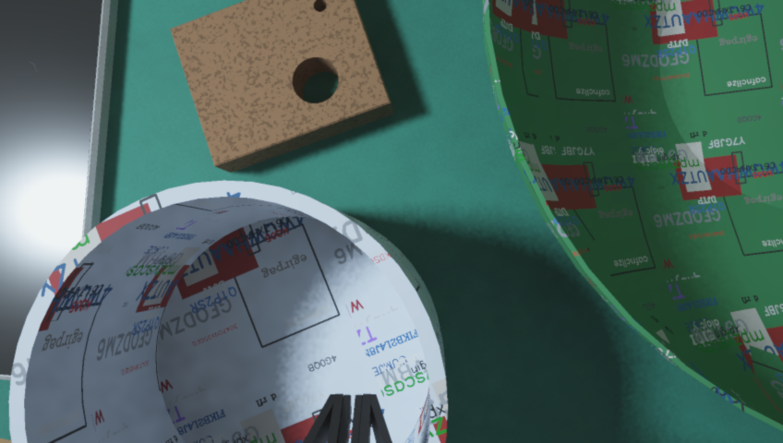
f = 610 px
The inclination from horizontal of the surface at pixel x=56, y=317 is 90 deg.
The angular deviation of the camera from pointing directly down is 5 deg.
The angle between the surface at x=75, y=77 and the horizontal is 0 deg.
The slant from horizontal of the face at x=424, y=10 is 0 deg.
